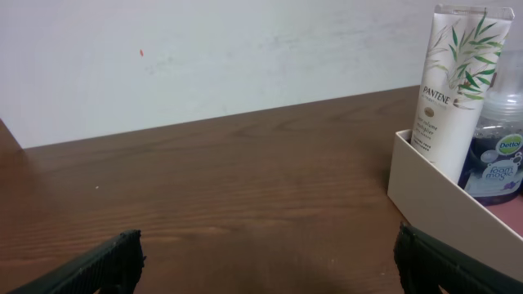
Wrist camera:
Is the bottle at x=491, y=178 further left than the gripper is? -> No.
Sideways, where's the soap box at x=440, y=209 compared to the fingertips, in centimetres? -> The left-right offset of the soap box at x=440, y=209 with respect to the end effector is 15.5 centimetres right.
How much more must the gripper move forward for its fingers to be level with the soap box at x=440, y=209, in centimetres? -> Looking down the gripper's axis, the fingertips are behind the soap box at x=440, y=209 by 11.4 centimetres.
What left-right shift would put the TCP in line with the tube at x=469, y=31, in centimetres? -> The side-to-side move that centers the gripper on the tube at x=469, y=31 is 15.6 centimetres right.
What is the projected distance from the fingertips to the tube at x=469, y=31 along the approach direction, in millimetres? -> Depth-wise, along the approach, the tube at x=469, y=31 lies in front of the fingers by 147 millimetres.
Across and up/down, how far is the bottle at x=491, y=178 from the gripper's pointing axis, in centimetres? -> Aligning the claw with the bottle at x=491, y=178 in the end effector's frame takes 23.9 centimetres right and 7.8 centimetres down.
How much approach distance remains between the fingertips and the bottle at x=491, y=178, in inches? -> The axial distance from the jaws to the bottle at x=491, y=178 is 6.4 inches.
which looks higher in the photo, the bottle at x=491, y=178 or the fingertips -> The bottle at x=491, y=178 is higher in the photo.
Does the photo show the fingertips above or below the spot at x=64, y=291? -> In the photo, the fingertips are above the spot at x=64, y=291.
